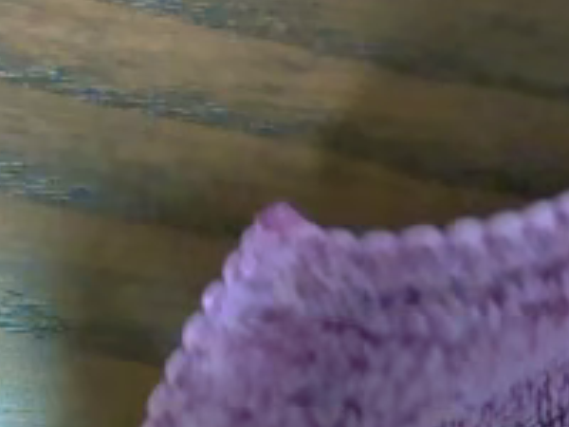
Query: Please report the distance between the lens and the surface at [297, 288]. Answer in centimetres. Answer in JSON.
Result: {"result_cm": 9}
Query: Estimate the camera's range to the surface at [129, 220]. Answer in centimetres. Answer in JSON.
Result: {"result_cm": 9}
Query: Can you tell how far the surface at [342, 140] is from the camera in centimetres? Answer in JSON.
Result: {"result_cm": 9}
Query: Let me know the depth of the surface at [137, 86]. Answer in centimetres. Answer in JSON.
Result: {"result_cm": 9}
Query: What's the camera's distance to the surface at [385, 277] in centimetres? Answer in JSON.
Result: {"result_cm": 9}
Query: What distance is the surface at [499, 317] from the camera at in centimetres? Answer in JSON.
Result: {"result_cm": 9}
